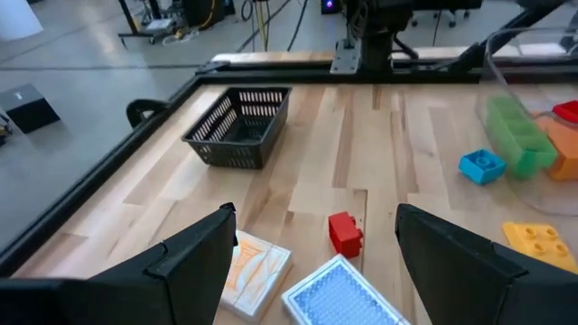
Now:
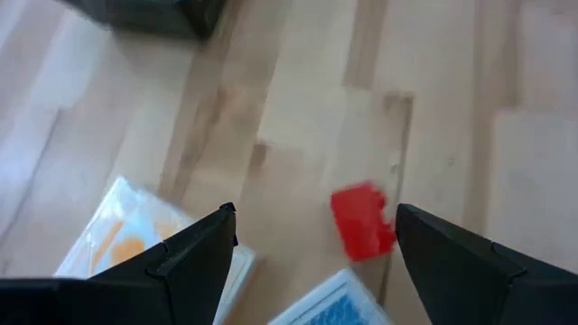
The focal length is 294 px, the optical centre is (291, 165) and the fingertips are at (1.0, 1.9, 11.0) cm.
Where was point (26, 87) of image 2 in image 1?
[157, 191]
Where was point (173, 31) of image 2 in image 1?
[245, 164]
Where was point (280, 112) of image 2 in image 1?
[300, 198]
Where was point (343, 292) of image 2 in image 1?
[338, 263]
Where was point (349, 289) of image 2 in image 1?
[342, 262]
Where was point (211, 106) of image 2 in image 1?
[263, 196]
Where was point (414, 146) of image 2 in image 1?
[369, 210]
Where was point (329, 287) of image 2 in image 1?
[331, 262]
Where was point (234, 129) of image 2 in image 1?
[276, 205]
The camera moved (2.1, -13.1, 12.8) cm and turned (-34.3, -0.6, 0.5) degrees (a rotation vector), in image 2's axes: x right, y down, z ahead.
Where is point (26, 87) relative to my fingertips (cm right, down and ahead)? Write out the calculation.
In image 1: (157, 191)
Lens distortion: small
Without the rotation = (157, 191) rotated by (34.3, 0.6, -0.5) degrees = (142, 2)
Shift in x = 142 - 26 = 116 px
Pixels from centre = 142 - 291 = -149 px
Depth = (focal length * move right - pixels from centre * move ahead) / shift = (294 * 2.1 - (-149) * 12.8) / 116 = (617.4 - (-1907.2)) / 116 = 2524.6 / 116 = 21.8 cm
Right of the camera ≈ -19.9 cm
Down from the camera ≈ -5.9 cm
Offset = (right, down, depth) - fingertips = (-19.9, -5.9, 21.8) - (1.0, 1.9, 11.0) = (-20.9, -7.8, 10.8) cm
Between the fingers? no
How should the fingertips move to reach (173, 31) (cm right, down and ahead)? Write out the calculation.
In image 1: (245, 164)
Lens distortion: small
Without the rotation = (245, 164) rotated by (34.3, 0.6, -0.5) degrees = (238, -36)
Shift in y = -36 - 31 = -67 px
Pixels from centre = -36 - 165 = -201 px
Depth = (focal length * move down - pixels from centre * move ahead) / shift = (294 * (-13.1) - (-201) * 12.8) / (-67) = (-3851.4 - (-2572.8)) / (-67) = -1278.6 / (-67) = 19.1 cm
Right of the camera = (x - centre x) * depth / focal length = (173 - 291) * 19.1 / 294 = -7.7 cm
Down from the camera = (y - centre y) * depth / focal length = (31 - 165) * 19.1 / 294 = -8.7 cm
Offset = (right, down, depth) - fingertips = (-7.7, -8.7, 19.1) - (1.0, 1.9, 11.0) = (-8.7, -10.6, 8.1) cm
Between the fingers? no
